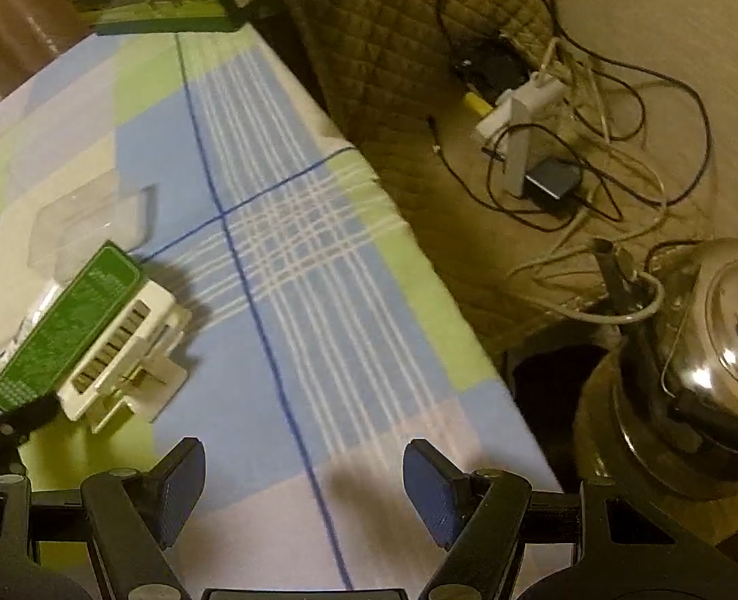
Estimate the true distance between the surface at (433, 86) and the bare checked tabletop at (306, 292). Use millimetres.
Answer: 574 millimetres
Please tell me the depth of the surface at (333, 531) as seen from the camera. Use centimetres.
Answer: 20.2 centimetres
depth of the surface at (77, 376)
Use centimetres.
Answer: 24.1 centimetres
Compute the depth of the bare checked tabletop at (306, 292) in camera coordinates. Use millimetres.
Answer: 267 millimetres
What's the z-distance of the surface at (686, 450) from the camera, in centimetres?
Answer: 39.6 centimetres
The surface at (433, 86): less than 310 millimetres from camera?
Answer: No
